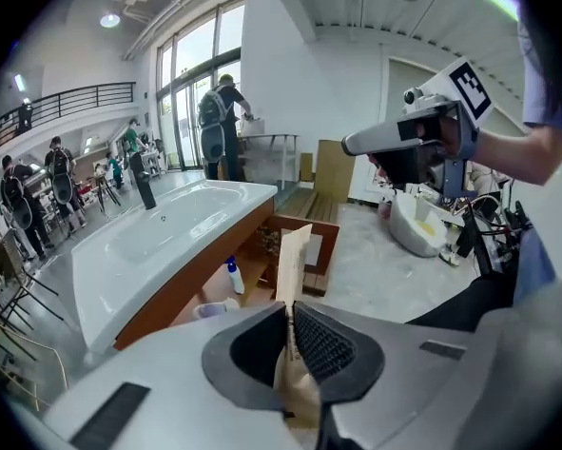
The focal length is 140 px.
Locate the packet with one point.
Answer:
(293, 255)

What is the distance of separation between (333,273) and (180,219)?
3.616 ft

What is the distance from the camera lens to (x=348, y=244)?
1.40 m

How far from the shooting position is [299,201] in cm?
188.4

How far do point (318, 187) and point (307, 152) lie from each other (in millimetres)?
621

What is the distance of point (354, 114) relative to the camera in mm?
1691

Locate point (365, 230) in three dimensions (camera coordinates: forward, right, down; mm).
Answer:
(1622, 1049, 66)

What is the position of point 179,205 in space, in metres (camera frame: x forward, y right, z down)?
(0.455, -0.363, -0.070)

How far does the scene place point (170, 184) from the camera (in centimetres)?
266.8

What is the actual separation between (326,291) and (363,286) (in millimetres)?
315

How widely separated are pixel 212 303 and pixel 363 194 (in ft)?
8.28

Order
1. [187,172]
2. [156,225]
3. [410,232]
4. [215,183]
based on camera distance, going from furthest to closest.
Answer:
[187,172]
[410,232]
[215,183]
[156,225]

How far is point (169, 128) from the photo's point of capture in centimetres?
324.5

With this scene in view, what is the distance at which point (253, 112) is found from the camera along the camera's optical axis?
85.47 inches

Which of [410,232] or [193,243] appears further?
[410,232]

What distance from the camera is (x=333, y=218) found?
5.597 ft

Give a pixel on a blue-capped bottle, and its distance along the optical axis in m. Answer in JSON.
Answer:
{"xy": [233, 275], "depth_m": 0.475}

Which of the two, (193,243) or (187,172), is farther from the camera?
(187,172)

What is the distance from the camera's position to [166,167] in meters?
3.92
